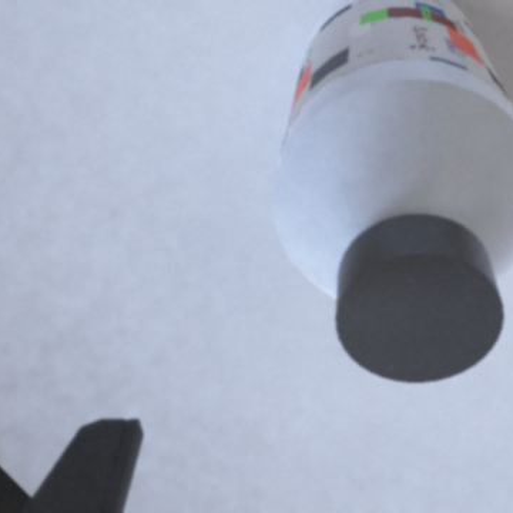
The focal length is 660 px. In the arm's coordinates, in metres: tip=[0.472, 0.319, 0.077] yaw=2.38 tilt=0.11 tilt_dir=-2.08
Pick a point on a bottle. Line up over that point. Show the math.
Bottle: at (405, 185)
Where the gripper would land: (390, 333)
Offset right in the image ≈ 0.003 m
Offset up in the image ≈ 0.019 m
Image right, in the arm's axes = (cos(yaw), sin(yaw)) = (cos(2.38), sin(2.38)) = (-0.724, 0.690)
Image up, in the arm's axes = (-sin(yaw), cos(yaw)) = (-0.690, -0.724)
Move = offset right * image right + offset up * image up = 0.003 * (-0.724, 0.690) + 0.019 * (-0.690, -0.724) = (-0.015, -0.012) m
Goal = tip + move = (0.472, 0.319) + (-0.015, -0.012) = (0.457, 0.307) m
Length of the move = sqrt((-0.015)^2 + (-0.012)^2) = 0.019 m
Lined up before the move (within 0.02 m)? 0.019 < 0.02, so yes
